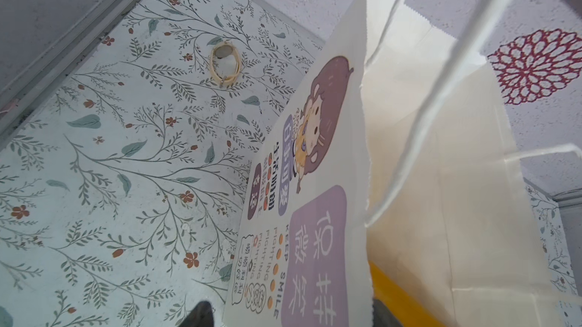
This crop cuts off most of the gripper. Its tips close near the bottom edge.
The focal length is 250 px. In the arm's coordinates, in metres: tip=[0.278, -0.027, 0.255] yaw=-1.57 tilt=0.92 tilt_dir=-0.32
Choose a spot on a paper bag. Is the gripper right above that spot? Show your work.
Paper bag: at (299, 312)
Where the gripper would land: (211, 292)
Gap right in the picture ≈ 0.015 m
Gap up in the picture ≈ -0.001 m
Picture right, in the arm's axes = (cos(yaw), sin(yaw)) = (cos(-1.57), sin(-1.57)) = (0.001, -1.000)
Picture up, in the arm's axes = (-sin(yaw), cos(yaw)) = (1.000, 0.001)
Move = gap right × picture right + gap up × picture up = 0.015 × (0.001, -1.000) + (-0.001) × (1.000, 0.001) = (-0.001, -0.015) m
New position = tip + move = (0.278, -0.027) + (-0.001, -0.015) = (0.277, -0.042) m
Length of the move = √((-0.001)² + (-0.015)²) = 0.015 m
Lined up (within 0.02 m)? 0.015 < 0.02, so yes
